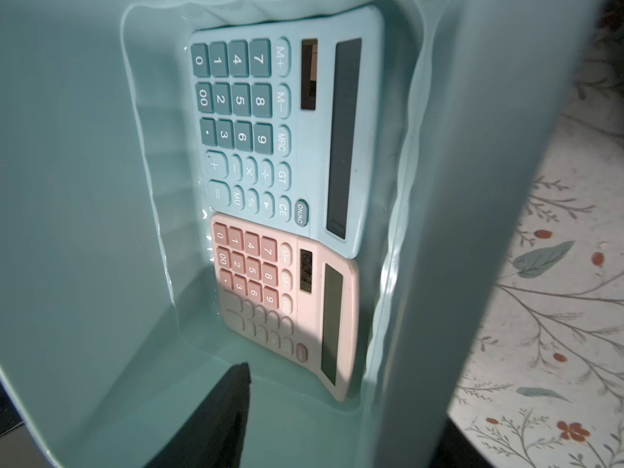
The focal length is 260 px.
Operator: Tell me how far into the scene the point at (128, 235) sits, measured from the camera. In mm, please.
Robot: 198
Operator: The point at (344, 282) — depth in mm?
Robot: 173
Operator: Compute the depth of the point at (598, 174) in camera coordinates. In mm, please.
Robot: 135
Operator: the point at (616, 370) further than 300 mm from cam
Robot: No.
